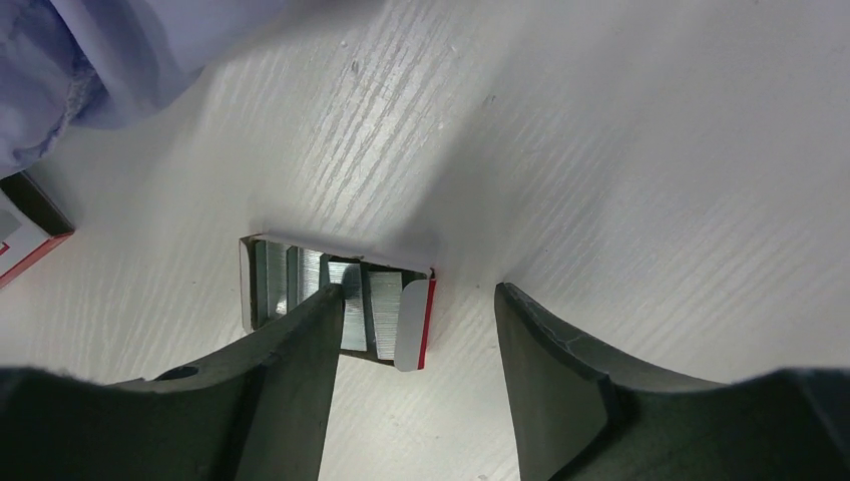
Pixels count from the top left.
Operator: Which way should the end effector shift to line up with the red-and-white cardboard box located at (36, 227), left or right?
A: left B: right
Robot: A
Operator: If we only count the gripper's forward direction, how far is the red-and-white cardboard box located at (36, 227) from the fingertips?
A: 15 millimeters B: 7 millimeters C: 3 millimeters D: 30 millimeters
Robot: D
